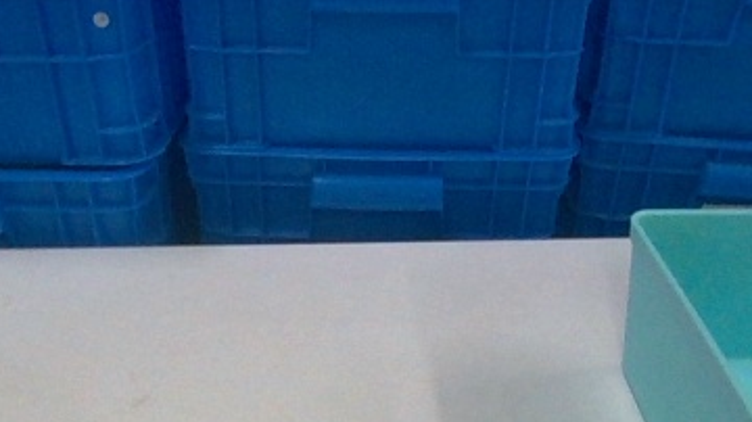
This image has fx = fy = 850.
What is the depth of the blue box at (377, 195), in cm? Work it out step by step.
Real size ≈ 29.3 cm
Edges: (196, 192), (559, 200)
Size in the image = sqrt((559 - 196)^2 + (200 - 192)^2) = 363 px
Distance = focal length * real size / size in the image = 850 * 29.3 / 363 = 68.6 cm
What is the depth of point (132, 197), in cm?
62.3
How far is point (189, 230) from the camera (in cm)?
72.1
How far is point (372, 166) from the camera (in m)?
0.659
